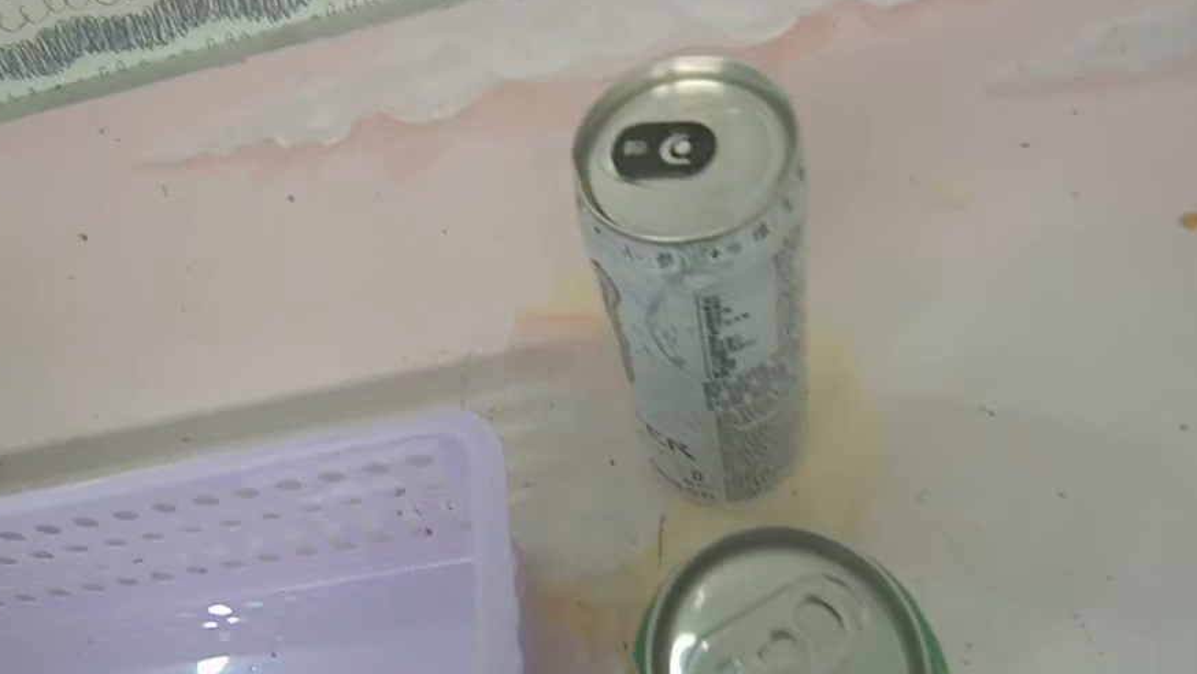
Input: How far is the bright green can located at 792,656 from me, looking through this camera, in millimetres?
Output: 186
Input: Does the silver-white can located at 690,166 measure less than 65mm from side to side? Write 1 for yes and 0 for no.
Output: 1
Input: Work out how far the lilac basket is from the camera's viewpoint. Use millimetres.
Output: 346
